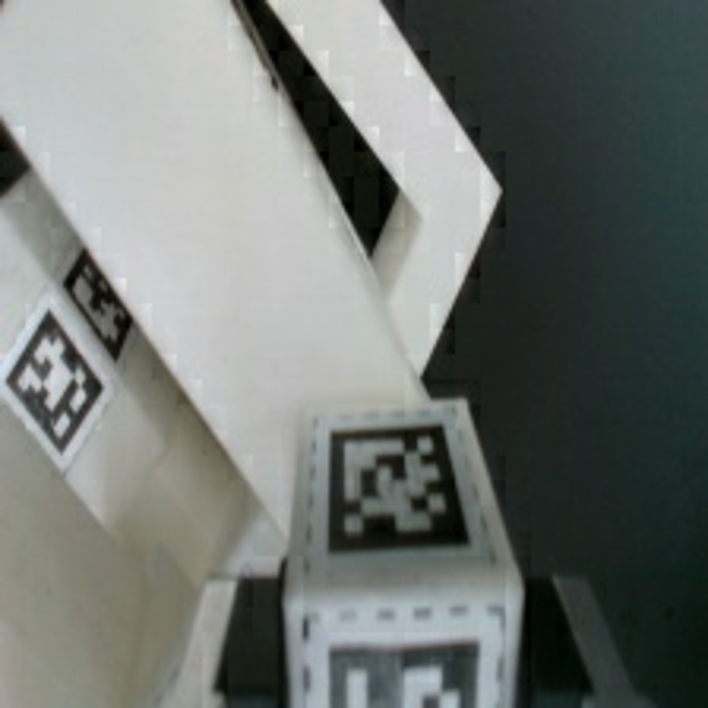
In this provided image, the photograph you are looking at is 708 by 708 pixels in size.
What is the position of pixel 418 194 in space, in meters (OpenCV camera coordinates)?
(0.019, -0.028, 0.160)

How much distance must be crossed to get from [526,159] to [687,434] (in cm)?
12.1

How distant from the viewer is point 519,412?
219mm

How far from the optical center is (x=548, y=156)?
0.643 ft

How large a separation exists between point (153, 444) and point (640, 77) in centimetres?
19.4

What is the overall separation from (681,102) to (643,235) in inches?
1.27

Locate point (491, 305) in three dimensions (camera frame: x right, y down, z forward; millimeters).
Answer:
(54, -10, 205)

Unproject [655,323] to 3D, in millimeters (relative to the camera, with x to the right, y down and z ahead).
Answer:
(131, -6, 222)

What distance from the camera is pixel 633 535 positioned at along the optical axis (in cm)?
24.7

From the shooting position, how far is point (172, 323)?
0.10 metres

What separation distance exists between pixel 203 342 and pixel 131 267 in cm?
1.6

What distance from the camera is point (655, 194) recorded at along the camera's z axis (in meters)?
0.21

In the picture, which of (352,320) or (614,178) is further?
(614,178)

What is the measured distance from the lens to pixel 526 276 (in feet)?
0.67

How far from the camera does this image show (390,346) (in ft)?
0.36

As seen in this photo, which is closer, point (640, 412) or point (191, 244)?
point (191, 244)

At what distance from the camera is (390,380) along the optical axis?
110 mm

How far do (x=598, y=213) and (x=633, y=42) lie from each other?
3.8 centimetres

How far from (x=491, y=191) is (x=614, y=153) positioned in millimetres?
70

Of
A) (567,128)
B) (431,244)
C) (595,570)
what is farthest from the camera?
(595,570)

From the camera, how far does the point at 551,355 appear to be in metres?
0.22

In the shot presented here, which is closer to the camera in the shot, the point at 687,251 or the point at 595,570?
the point at 687,251

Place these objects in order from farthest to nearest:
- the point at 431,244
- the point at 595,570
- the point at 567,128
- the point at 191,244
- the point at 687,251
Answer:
1. the point at 595,570
2. the point at 687,251
3. the point at 567,128
4. the point at 431,244
5. the point at 191,244
